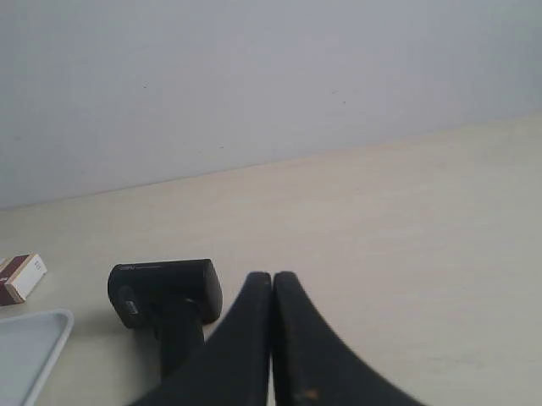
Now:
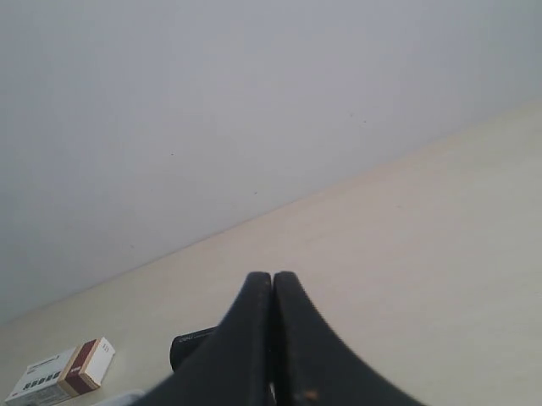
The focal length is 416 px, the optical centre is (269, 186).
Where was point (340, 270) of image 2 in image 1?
[291, 234]
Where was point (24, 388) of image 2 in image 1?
out of view
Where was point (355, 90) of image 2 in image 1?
[342, 66]
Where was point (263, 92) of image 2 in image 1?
[253, 45]
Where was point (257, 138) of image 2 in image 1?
[235, 90]
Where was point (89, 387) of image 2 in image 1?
[13, 300]
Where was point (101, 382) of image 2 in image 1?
[26, 297]
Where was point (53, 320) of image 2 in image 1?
out of view
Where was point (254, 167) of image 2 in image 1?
[226, 119]
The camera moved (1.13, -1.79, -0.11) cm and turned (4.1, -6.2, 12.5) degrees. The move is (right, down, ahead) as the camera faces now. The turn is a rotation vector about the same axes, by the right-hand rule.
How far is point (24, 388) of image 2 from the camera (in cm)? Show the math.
Same point in image 1: out of view, so can't triangulate
Depth by eye ≈ 52.6 cm
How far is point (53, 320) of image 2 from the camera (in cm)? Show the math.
Same point in image 1: out of view, so can't triangulate
Depth by eye ≈ 73.7 cm
